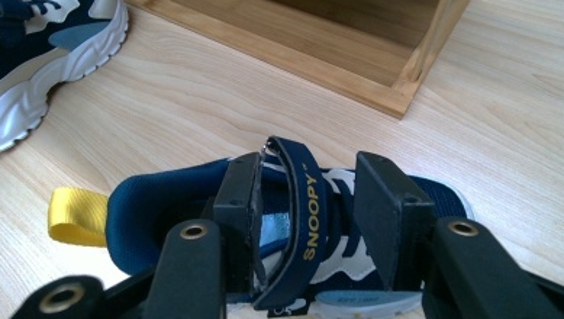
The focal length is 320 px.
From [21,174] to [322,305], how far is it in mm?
287

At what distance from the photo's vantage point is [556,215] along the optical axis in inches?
8.75

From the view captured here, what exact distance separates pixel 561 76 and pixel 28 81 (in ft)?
1.597

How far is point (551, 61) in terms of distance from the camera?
0.284 metres

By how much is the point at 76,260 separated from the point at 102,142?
106mm

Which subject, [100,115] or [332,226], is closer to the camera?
[332,226]

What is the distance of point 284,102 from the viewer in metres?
0.292

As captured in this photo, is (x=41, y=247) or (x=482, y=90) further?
(x=482, y=90)

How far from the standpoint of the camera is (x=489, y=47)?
29.9 centimetres

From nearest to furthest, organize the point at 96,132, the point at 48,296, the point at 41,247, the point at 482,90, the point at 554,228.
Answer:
the point at 48,296
the point at 554,228
the point at 41,247
the point at 482,90
the point at 96,132

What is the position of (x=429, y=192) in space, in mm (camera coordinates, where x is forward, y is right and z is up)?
(189, 89, -20)

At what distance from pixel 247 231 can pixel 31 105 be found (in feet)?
1.090

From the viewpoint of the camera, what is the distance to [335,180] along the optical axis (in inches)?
7.11

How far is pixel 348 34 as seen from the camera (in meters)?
0.318

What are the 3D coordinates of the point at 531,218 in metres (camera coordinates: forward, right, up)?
(0.223, 0.178, -0.042)

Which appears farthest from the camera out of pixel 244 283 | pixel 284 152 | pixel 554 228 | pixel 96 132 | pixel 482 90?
pixel 96 132

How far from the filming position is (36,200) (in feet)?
0.885

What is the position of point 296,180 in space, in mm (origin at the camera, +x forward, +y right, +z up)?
(149, 7, -10)

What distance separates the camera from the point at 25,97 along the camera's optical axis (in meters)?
0.295

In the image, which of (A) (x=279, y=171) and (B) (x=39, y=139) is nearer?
(A) (x=279, y=171)

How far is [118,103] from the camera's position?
0.312 meters

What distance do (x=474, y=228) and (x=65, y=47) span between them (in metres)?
0.375
